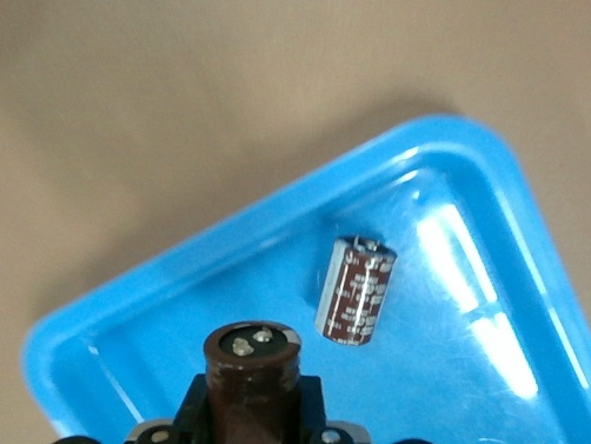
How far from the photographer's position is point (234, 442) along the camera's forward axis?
0.424 feet

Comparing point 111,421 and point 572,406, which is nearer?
point 572,406

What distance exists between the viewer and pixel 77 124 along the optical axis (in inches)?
9.12

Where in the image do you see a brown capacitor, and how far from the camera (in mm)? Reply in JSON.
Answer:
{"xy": [253, 412], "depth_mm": 127}

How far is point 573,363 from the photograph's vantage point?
206 millimetres

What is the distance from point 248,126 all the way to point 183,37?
0.169ft

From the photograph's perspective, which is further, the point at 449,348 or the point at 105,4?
the point at 449,348

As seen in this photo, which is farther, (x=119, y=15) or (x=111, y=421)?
(x=111, y=421)

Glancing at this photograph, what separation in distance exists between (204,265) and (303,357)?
0.080 meters

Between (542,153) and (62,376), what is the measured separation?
0.267m

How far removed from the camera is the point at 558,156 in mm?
218

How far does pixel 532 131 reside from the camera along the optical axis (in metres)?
0.216

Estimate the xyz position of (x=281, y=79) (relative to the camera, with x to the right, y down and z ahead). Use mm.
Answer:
(-7, -67, 219)

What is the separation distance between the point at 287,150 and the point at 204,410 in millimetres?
132

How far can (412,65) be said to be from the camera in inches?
8.42

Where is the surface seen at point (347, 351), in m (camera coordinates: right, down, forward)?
(0.028, 0.070, 0.244)

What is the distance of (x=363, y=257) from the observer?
0.203 metres

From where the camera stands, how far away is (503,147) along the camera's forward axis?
0.616 ft
